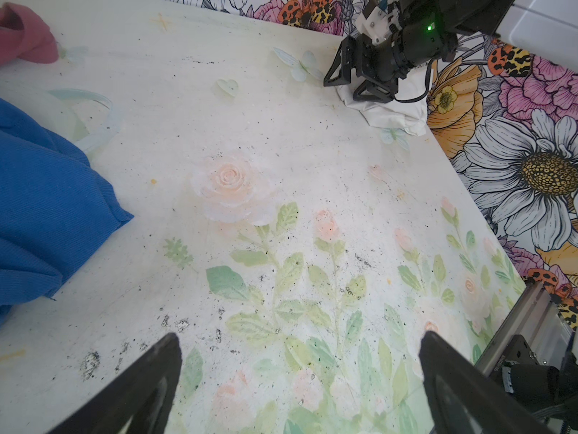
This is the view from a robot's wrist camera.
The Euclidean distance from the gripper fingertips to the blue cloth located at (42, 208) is 9.7 in.
